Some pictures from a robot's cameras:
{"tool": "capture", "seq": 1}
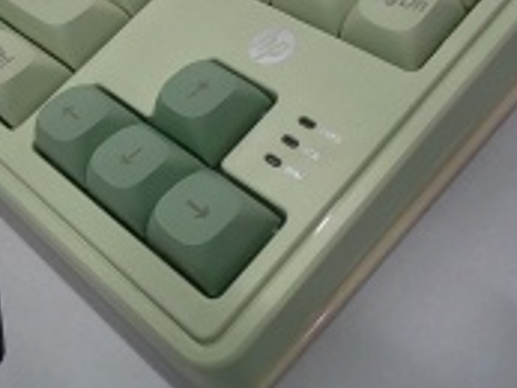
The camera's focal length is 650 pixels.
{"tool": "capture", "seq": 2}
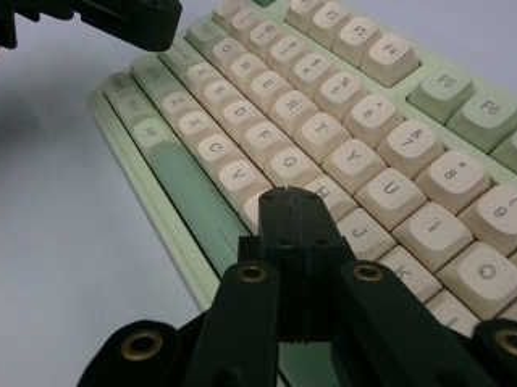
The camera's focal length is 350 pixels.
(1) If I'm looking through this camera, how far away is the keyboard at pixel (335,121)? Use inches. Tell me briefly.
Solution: About 5.6 in.
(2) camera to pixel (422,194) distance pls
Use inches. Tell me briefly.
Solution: It's 4.7 in away.
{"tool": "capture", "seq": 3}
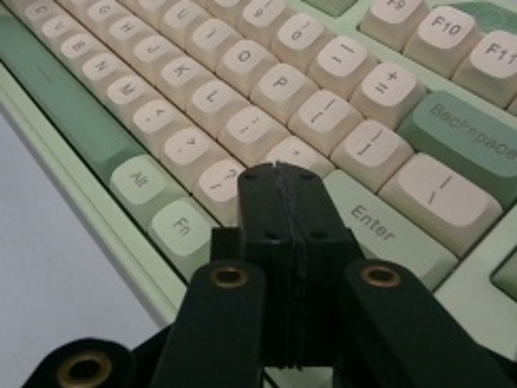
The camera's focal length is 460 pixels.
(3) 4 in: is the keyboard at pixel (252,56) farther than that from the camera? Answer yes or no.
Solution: Yes.
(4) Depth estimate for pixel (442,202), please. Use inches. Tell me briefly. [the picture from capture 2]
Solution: It's about 4.6 in away.
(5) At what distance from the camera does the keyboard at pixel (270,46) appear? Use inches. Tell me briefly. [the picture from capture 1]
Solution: Maybe 5.3 in.
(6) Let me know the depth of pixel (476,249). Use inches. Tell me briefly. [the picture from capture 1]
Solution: The depth is 5.1 in.
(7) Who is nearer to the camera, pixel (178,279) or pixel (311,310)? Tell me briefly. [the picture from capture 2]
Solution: Should be pixel (311,310).
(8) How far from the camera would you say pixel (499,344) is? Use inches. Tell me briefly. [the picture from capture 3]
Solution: I'd estimate 4.4 in.
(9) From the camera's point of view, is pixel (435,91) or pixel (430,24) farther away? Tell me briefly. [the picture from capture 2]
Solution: Pixel (430,24), I'd say.
